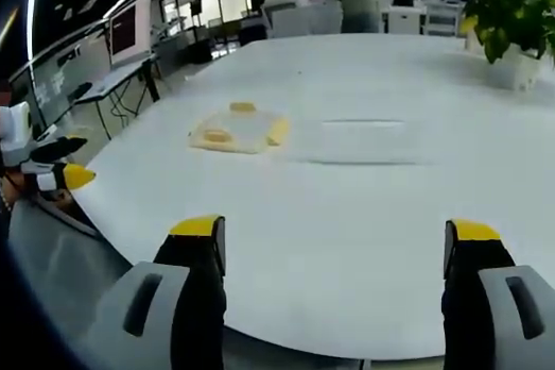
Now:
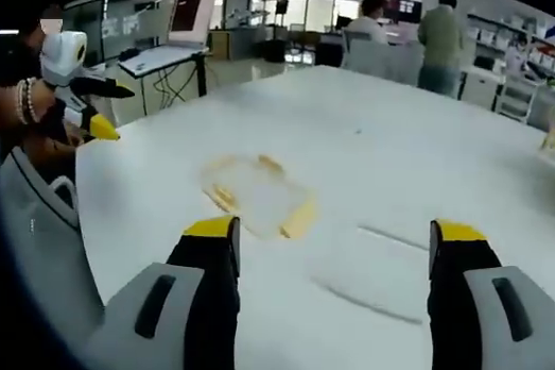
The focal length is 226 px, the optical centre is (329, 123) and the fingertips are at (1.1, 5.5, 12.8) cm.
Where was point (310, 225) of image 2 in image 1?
[289, 131]
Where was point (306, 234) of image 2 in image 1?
[288, 138]
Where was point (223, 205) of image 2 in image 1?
[216, 146]
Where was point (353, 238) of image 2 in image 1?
[324, 129]
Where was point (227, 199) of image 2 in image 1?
[219, 137]
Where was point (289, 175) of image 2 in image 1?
[259, 109]
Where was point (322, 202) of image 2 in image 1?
[291, 116]
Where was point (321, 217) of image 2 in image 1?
[294, 125]
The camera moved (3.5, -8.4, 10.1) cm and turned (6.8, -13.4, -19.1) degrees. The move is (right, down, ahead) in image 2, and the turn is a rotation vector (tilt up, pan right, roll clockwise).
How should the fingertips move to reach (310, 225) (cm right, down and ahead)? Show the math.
Match in image 1: (289, 131)
Lens distortion: too large to triangulate
Depth ≈ 27.7 cm
Right of the camera ≈ -2.6 cm
Down from the camera ≈ 13.5 cm
Offset = (right, down, depth) − fingertips = (-2.6, 13.5, 27.7) − (1.1, 5.5, 12.8) = (-3.7, 8.0, 14.9) cm
Between the fingers? no
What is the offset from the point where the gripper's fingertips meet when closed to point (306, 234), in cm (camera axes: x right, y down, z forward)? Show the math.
Match in image 1: (288, 138)
Lens distortion: too large to triangulate
Depth ≈ 26.3 cm
Right of the camera ≈ -3.0 cm
Down from the camera ≈ 14.2 cm
Offset = (right, down, depth) − fingertips = (-3.0, 14.2, 26.3) − (1.1, 5.5, 12.8) = (-4.1, 8.7, 13.5) cm
Between the fingers? no
